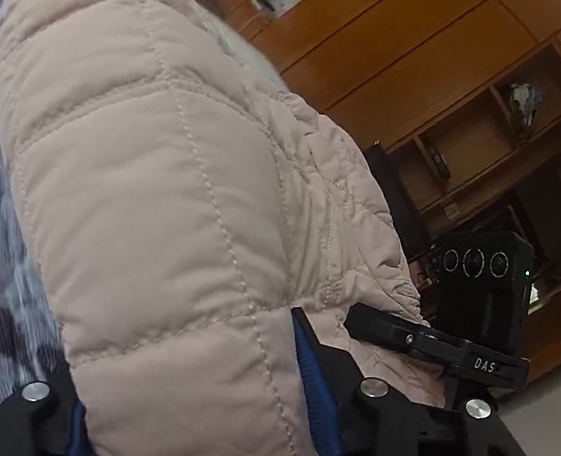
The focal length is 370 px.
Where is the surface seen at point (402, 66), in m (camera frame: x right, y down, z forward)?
(0.668, -0.815, 1.730)

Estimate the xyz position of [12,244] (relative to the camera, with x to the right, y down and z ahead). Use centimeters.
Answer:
(-12.9, 0.9, 14.7)

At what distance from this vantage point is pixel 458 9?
1.563 m

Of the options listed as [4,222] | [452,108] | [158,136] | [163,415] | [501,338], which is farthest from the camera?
[452,108]

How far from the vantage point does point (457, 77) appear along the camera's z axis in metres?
1.602

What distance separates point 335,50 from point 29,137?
208.8 cm

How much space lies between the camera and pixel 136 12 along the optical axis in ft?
0.360

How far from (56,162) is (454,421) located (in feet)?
0.410

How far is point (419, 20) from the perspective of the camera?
167.5 cm

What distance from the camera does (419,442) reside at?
70 mm

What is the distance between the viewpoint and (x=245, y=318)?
85mm

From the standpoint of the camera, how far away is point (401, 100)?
1738mm

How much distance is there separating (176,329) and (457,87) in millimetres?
1919

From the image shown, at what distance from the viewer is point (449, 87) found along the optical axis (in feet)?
5.330

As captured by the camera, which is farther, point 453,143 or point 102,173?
point 453,143

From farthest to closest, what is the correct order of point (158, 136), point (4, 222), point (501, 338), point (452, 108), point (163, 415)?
point (452, 108) → point (501, 338) → point (4, 222) → point (158, 136) → point (163, 415)

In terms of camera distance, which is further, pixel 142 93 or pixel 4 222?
pixel 4 222

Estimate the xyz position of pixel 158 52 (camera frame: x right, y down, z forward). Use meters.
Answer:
(-0.037, -0.057, 0.105)

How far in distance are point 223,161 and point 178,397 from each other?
0.205 feet

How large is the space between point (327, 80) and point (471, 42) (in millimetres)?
832

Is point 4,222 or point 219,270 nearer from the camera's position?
point 219,270

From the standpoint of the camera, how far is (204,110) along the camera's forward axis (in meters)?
0.105

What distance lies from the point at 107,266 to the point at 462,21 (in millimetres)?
2098
